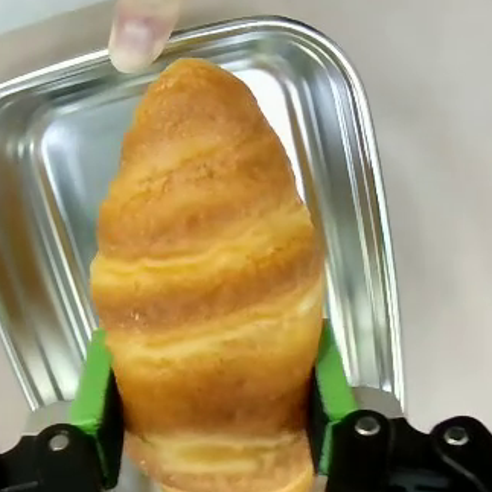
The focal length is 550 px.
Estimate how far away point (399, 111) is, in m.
0.200
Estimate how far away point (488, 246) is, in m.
0.212
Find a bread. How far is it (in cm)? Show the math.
Pixel: (207, 270)
Opposite edges: (92, 293), (321, 305)
Size in pixels = sqrt((321 - 92)^2 + (305 - 293)^2) = 229 px
Real size: about 5.1 cm
Depth = focal length * real size / size in pixels = 550 * 5.1 / 229 = 12.2 cm
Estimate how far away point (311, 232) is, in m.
0.121
